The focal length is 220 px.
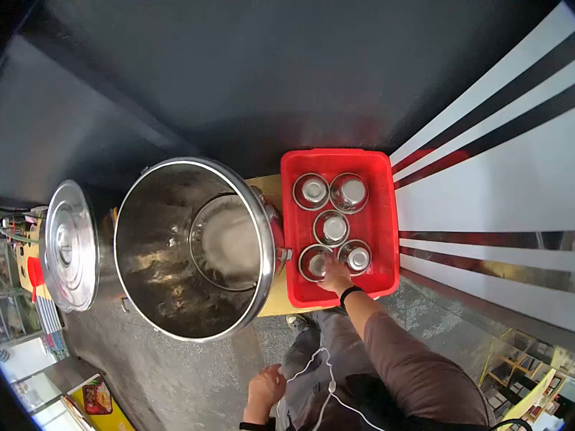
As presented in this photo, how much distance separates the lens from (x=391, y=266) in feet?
2.492

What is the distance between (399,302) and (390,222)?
0.803 m

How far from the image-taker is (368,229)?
0.875 meters

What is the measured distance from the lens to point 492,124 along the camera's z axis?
9.29 inches

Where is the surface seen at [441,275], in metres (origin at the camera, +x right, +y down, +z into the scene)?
(0.412, 0.163, 0.473)

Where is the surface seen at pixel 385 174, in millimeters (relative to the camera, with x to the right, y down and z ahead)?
(372, -155, 773)

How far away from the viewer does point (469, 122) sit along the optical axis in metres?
0.301

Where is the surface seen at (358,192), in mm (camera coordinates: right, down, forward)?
(273, -88, 821)

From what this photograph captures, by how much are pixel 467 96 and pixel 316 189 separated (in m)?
0.609

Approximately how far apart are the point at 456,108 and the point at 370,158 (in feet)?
1.504

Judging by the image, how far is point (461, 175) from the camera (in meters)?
0.354

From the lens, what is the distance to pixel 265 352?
4.189ft

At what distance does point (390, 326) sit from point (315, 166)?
63.9cm

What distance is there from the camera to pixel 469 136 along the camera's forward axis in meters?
0.309

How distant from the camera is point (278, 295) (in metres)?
0.980

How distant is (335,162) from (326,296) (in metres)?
0.517

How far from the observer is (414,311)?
1226 millimetres

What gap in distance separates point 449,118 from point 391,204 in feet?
1.436
